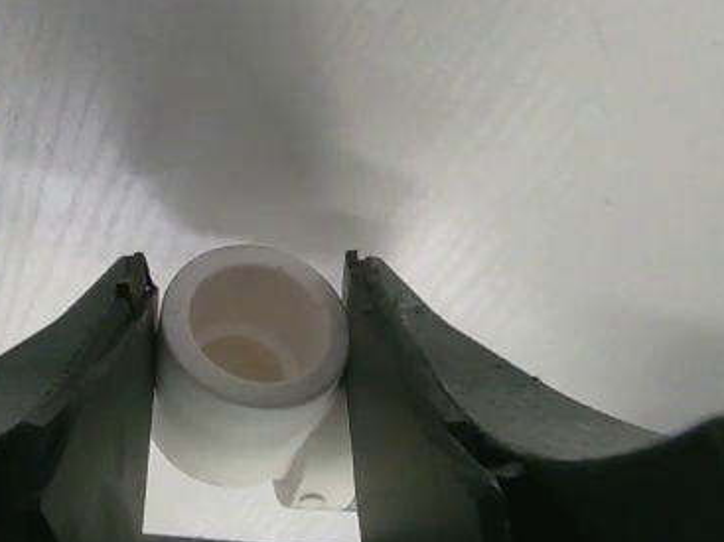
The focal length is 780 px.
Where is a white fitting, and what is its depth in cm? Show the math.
Position in the image: (251, 339)
Edge pixels: (245, 485), (259, 247)
Size in pixels = sqrt((259 - 245)**2 + (485 - 247)**2) = 238 px
True size ~ 4.3 cm
Distance = focal length * true size / size in pixels = 780 * 4.3 / 238 = 14.1 cm
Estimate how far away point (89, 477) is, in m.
0.080
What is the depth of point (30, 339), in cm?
9.9
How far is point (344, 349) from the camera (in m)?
0.134
